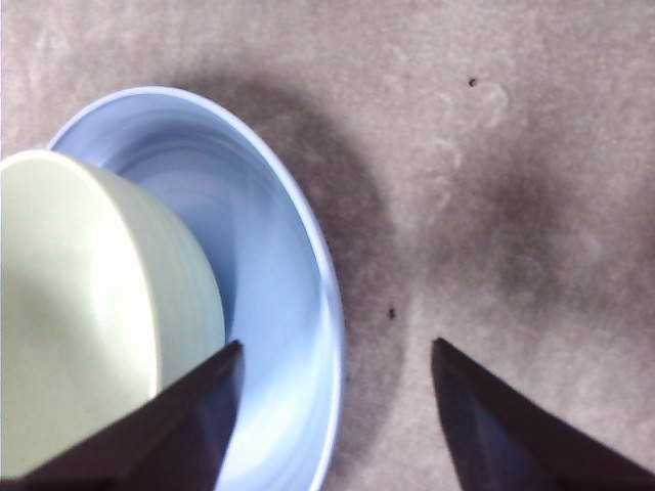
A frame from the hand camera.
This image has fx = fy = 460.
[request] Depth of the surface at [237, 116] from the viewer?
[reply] It's roughly 19.2 centimeters from the lens.
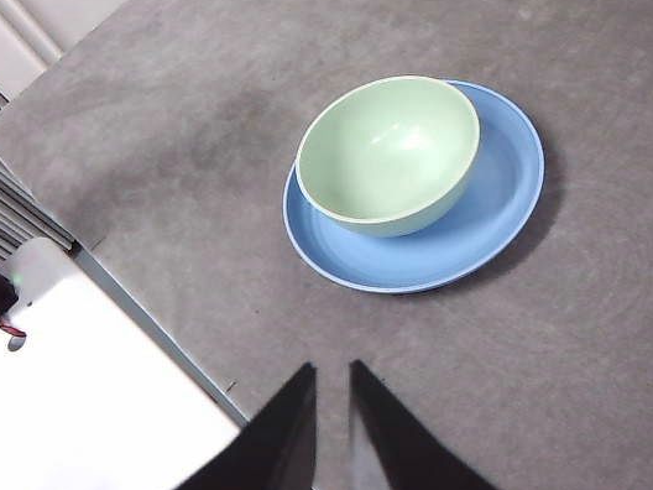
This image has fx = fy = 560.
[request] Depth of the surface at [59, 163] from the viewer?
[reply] It's roughly 61.6 centimeters from the lens.
